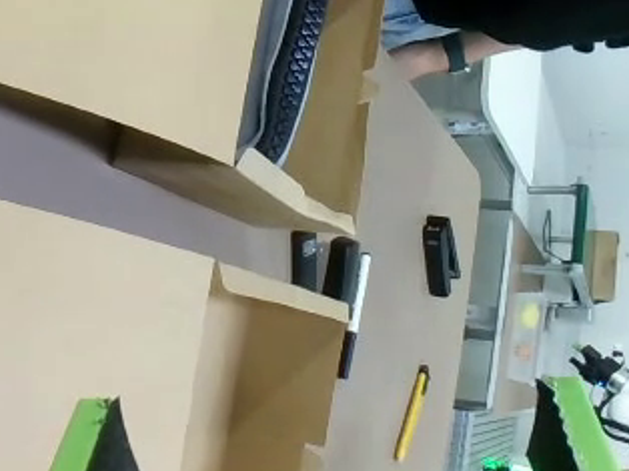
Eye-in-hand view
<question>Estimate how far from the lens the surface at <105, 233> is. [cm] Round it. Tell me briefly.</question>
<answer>Estimated at 32 centimeters.</answer>
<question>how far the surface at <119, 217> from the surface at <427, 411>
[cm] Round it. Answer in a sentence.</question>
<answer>That's roughly 73 centimeters.</answer>
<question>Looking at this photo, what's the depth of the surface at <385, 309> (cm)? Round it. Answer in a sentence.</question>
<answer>It's roughly 86 centimeters from the lens.</answer>
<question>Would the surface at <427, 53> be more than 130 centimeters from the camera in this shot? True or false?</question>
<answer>False</answer>
